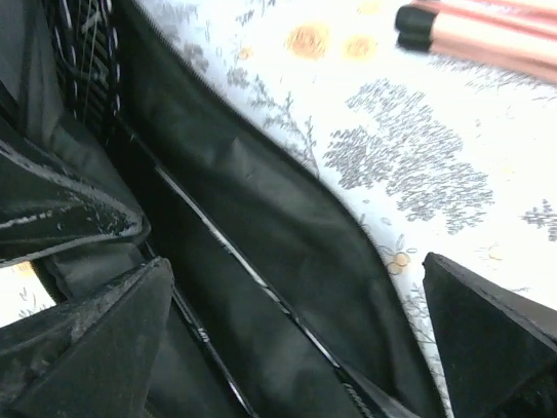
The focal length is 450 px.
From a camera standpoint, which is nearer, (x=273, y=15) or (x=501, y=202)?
(x=501, y=202)

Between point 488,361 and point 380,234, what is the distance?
0.203m

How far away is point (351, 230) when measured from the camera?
0.942 ft

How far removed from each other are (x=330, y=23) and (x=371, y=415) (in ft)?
0.939

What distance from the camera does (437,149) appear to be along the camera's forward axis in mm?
304

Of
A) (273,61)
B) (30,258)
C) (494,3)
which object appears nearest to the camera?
(30,258)

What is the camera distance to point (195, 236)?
1.061 ft

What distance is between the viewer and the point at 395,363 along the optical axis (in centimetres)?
26.8

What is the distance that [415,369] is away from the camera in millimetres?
266

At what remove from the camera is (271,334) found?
0.295 m

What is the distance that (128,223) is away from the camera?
9.47 inches

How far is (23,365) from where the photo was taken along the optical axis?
2.88 inches

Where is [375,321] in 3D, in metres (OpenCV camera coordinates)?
(0.061, 0.071, 0.275)

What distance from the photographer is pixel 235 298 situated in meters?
0.306

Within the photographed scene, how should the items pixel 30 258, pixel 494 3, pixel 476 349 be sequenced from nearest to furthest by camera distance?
pixel 476 349
pixel 30 258
pixel 494 3

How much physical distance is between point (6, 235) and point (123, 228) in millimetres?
53

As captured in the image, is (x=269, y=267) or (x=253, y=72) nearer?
(x=269, y=267)

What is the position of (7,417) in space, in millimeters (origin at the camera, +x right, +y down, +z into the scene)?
(-42, 32, 69)

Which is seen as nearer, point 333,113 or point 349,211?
point 349,211

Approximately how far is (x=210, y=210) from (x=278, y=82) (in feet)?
0.373

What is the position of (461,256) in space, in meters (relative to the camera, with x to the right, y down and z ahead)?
(0.118, 0.031, 0.281)

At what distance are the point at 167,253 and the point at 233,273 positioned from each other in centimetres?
5.2

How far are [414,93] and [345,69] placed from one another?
0.057m
